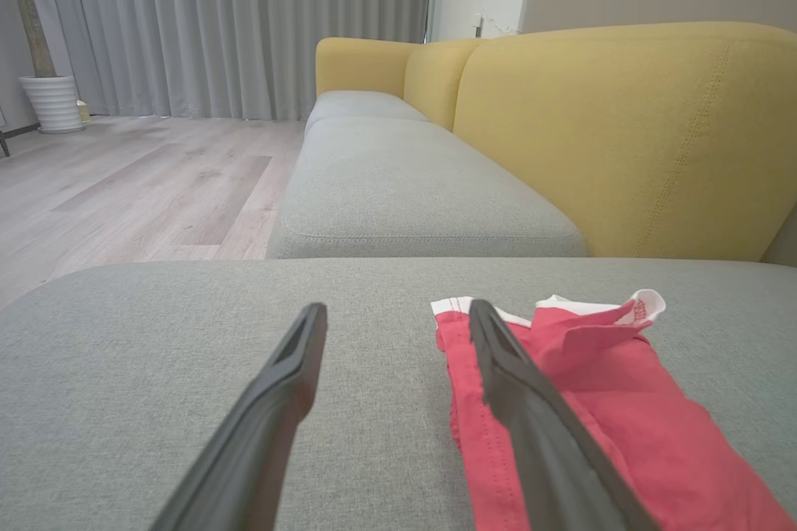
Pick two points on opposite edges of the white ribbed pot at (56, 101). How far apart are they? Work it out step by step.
Physical span ≈ 28.3 cm
Edges: (33, 107), (76, 97)
Span in the image = √((76 - 33)² + (107 - 97)²) = 44 px
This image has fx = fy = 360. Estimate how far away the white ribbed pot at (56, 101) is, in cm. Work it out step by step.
Distance = focal length · physical span / span in the image = 360 · 28.3 / 44 = 231.5 cm
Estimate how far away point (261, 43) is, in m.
3.082
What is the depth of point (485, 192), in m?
0.697
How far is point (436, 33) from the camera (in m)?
2.818
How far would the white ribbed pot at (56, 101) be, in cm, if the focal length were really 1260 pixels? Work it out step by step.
Distance = focal length · physical span / span in the image = 1260 · 28.3 / 44 = 810.4 cm
